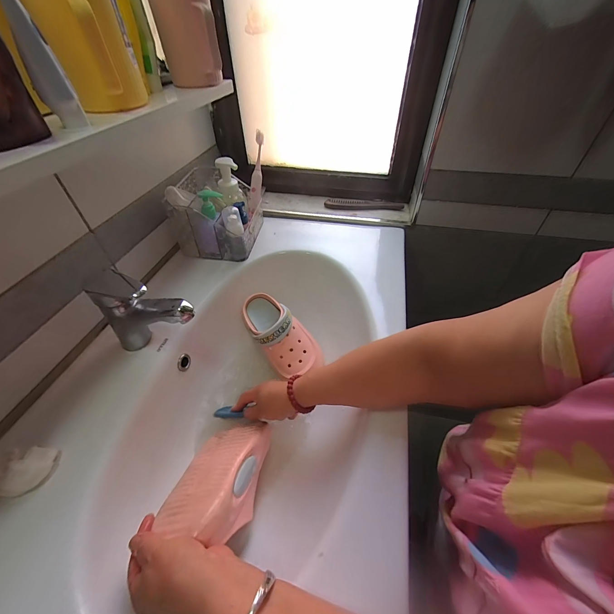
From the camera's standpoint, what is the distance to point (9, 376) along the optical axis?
1.178 feet

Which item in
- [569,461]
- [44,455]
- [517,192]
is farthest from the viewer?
[517,192]

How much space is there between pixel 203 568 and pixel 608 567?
27.4cm

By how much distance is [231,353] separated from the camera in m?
0.57

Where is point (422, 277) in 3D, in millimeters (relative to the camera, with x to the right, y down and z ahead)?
(305, -78, 745)

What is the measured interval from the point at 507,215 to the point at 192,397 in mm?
722

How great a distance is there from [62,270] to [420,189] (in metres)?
0.67

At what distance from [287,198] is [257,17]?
357mm

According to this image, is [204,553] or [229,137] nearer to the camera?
[204,553]

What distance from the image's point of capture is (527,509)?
185 mm

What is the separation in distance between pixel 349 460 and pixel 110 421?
0.32 m

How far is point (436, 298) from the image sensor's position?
0.76 metres

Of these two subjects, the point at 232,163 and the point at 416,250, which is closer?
the point at 232,163

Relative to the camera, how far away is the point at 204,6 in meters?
0.38

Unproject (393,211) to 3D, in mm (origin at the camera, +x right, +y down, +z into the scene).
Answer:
(218, -240, 709)

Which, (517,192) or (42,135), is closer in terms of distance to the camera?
(42,135)

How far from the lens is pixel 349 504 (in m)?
0.30

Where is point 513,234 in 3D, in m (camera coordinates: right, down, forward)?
(0.459, -0.161, 0.628)

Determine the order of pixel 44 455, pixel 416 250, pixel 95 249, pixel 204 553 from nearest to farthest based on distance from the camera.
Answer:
1. pixel 204 553
2. pixel 44 455
3. pixel 95 249
4. pixel 416 250

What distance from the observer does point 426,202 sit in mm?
624

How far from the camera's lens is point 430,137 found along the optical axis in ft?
1.99

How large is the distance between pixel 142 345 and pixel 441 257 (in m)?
0.68

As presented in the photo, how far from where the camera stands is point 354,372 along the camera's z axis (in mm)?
348
